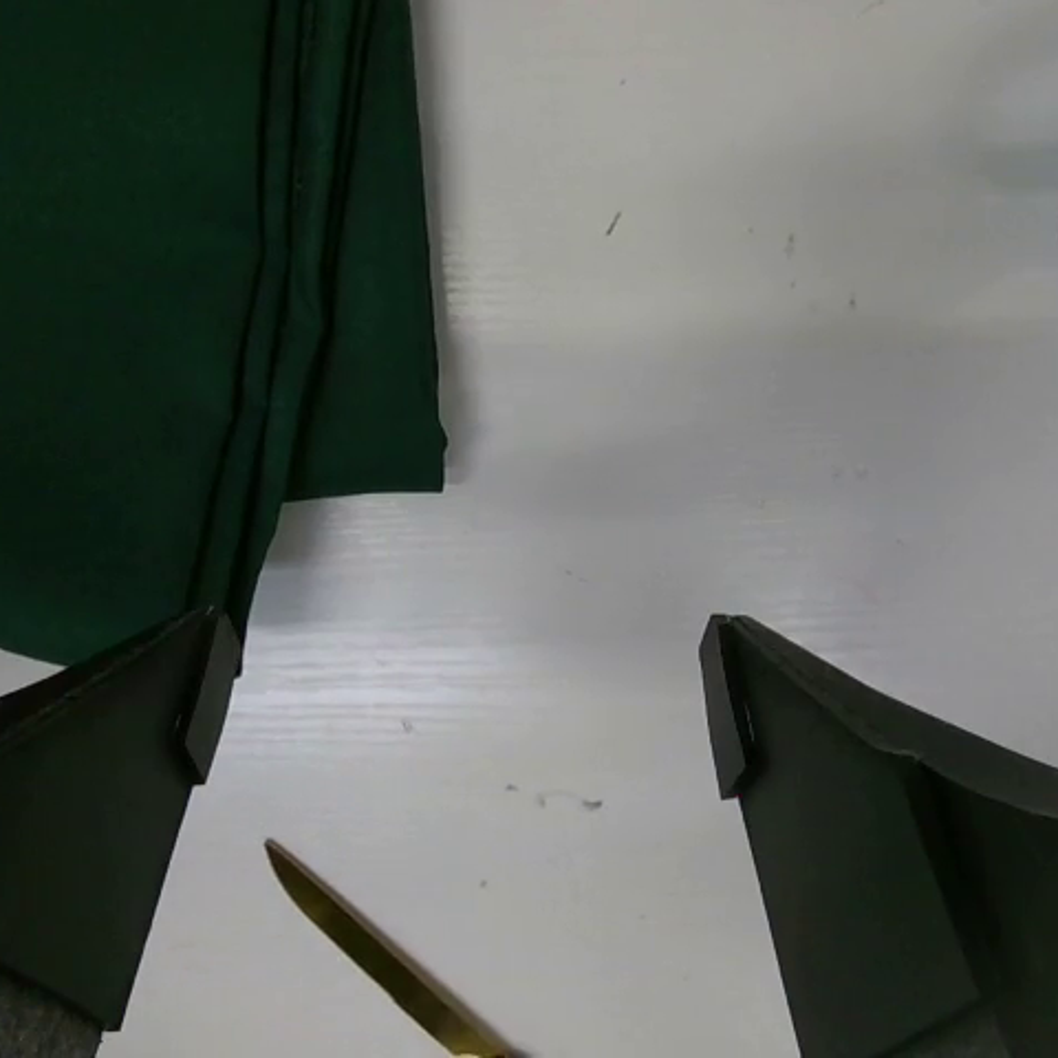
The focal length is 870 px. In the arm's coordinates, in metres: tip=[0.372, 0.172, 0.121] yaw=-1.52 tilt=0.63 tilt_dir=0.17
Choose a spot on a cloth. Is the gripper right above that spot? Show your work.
Cloth: pixel (104, 309)
Where the gripper would land: (512, 503)
Gap right in the image ≈ -0.105 m
Gap up in the image ≈ 0.054 m
Image right, in the arm's axes = (cos(yaw), sin(yaw)) = (cos(-1.52), sin(-1.52)) = (0.051, -0.999)
Image up, in the arm's axes = (-sin(yaw), cos(yaw)) = (0.999, 0.051)
Move = gap right × image right + gap up × image up = -0.105 × (0.051, -0.999) + 0.054 × (0.999, 0.051) = (0.049, 0.108) m
Goal = tip + move = (0.372, 0.172) + (0.049, 0.108) = (0.421, 0.280) m
Length of the move = √(0.049² + 0.108²) = 0.119 m
Lined up (within 0.02 m)? 0.119 ≥ 0.02, so no
